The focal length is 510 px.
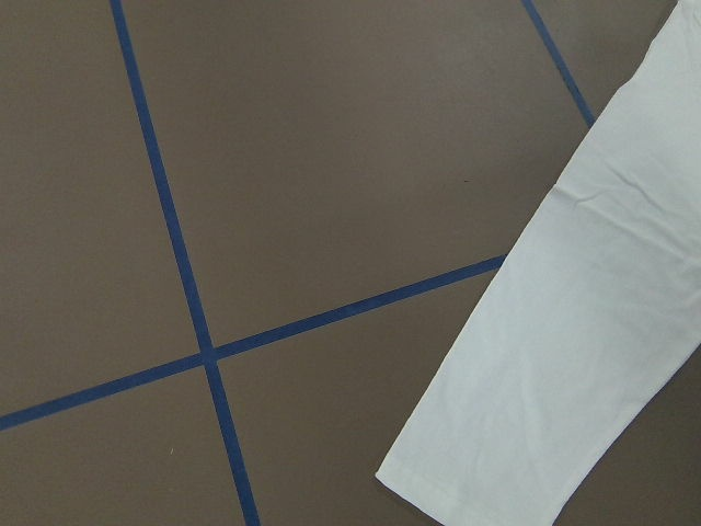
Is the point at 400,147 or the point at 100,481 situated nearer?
the point at 100,481

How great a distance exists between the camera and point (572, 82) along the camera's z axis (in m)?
0.504

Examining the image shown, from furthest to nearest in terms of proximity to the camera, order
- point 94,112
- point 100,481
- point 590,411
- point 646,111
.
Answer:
point 646,111, point 94,112, point 590,411, point 100,481

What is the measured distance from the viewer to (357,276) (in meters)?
0.429

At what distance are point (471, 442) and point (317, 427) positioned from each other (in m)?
0.120

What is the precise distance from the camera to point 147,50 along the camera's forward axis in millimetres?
477

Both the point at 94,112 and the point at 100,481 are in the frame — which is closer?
the point at 100,481

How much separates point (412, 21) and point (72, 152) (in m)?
0.344

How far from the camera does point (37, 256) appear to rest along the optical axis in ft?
1.358

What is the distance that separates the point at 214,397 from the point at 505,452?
9.01 inches

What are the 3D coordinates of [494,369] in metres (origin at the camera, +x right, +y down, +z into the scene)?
(0.116, 0.084, 0.413)

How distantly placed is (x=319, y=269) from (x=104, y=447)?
0.691 ft

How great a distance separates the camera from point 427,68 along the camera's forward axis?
496 millimetres

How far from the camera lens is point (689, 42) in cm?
53.1

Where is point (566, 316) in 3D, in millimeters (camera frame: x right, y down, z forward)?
(182, 42, 430)

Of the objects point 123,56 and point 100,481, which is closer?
point 100,481

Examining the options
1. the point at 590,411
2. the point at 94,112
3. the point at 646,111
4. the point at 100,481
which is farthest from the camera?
the point at 646,111

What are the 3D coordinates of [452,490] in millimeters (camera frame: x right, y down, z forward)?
(77, 169, 384)

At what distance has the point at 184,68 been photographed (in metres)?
0.475

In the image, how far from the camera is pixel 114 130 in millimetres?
451

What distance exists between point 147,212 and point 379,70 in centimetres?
25.2

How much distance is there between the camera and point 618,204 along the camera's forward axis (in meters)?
0.465

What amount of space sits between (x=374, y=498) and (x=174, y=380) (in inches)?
6.92
